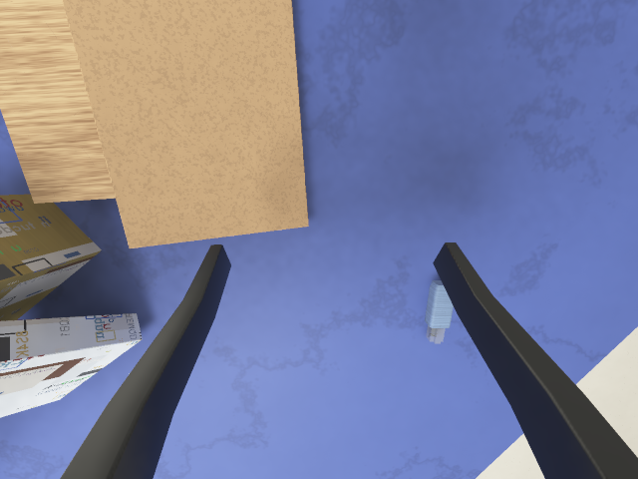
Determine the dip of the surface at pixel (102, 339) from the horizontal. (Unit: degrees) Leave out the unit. 90
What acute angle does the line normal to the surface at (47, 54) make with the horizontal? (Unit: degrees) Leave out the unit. 90
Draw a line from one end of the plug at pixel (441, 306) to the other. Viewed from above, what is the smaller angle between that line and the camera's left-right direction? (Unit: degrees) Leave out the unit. 89
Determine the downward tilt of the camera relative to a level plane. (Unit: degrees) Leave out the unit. 76
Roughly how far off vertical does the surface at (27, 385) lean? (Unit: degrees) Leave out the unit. 34
